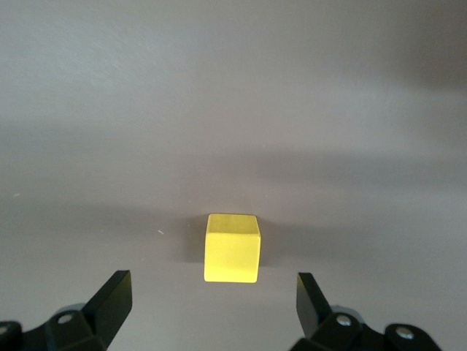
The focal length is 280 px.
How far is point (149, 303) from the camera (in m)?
0.320
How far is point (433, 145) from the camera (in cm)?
28.5
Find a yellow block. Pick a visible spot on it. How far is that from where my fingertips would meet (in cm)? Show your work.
Where the fingertips would meet: pixel (216, 279), depth ≈ 16.4 cm
Yellow block: pixel (232, 234), depth ≈ 25.3 cm
Ahead = object depth - fingertip depth = 25.3 - 16.4 = 8.9 cm
Right of the fingertips ≈ 0.8 cm
Down from the fingertips ≈ -0.8 cm
Straight-line distance = √(ahead² + right² + down²) = √(8.9² + 0.8² + (-0.8)²) = 9.0 cm
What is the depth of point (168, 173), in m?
0.284
